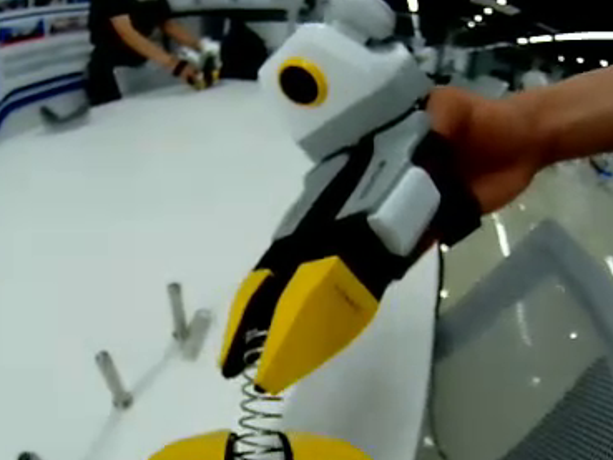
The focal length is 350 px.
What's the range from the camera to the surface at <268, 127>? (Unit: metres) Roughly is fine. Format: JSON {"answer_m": 0.91}
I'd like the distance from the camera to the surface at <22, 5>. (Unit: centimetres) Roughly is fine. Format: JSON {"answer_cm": 132}
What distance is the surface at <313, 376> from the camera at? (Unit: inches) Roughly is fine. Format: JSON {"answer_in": 11}
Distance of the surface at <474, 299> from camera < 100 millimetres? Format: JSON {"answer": false}
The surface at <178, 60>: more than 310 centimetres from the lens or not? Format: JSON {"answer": false}
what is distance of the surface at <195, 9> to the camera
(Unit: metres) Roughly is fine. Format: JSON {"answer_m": 2.12}
